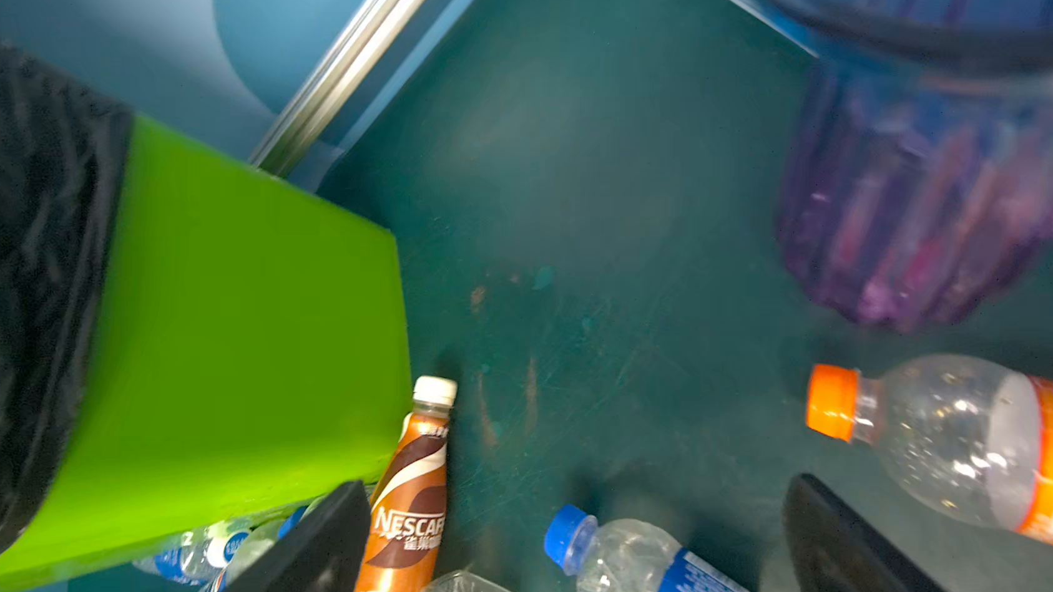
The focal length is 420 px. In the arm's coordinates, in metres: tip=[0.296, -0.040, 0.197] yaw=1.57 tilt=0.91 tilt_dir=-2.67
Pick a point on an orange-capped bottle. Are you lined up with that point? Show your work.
Orange-capped bottle: pixel (1032, 456)
Spot straight below the gripper: (716, 444)
Error right in the image ≈ 0.118 m
Error up in the image ≈ 0.003 m
Image right, in the arm's axes = (cos(yaw), sin(yaw)) = (cos(1.57), sin(1.57)) = (0.001, 1.000)
Image up, in the arm's axes = (-sin(yaw), cos(yaw)) = (-1.000, 0.001)
Move = error right * image right + error up * image up = 0.118 * (0.001, 1.000) + 0.003 * (-1.000, 0.001) = (-0.003, 0.118) m
Target = tip + move = (0.296, -0.040) + (-0.003, 0.118) = (0.293, 0.078) m
Length of the move = sqrt((-0.003)^2 + 0.118^2) = 0.118 m
Lined up (within 0.02 m)? 0.118 >= 0.02, so no
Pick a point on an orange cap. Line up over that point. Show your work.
Orange cap: pixel (832, 380)
Spot straight below the gripper: (716, 444)
Error right in the image ≈ 0.063 m
Error up in the image ≈ 0.030 m
Image right, in the arm's axes = (cos(yaw), sin(yaw)) = (cos(1.57), sin(1.57)) = (0.001, 1.000)
Image up, in the arm's axes = (-sin(yaw), cos(yaw)) = (-1.000, 0.001)
Move = error right * image right + error up * image up = 0.063 * (0.001, 1.000) + 0.030 * (-1.000, 0.001) = (-0.030, 0.063) m
Target = tip + move = (0.296, -0.040) + (-0.030, 0.063) = (0.266, 0.023) m
Length of the move = sqrt((-0.030)^2 + 0.063^2) = 0.070 m
Lined up before moving (within 0.02 m)? 0.070 >= 0.02, so no
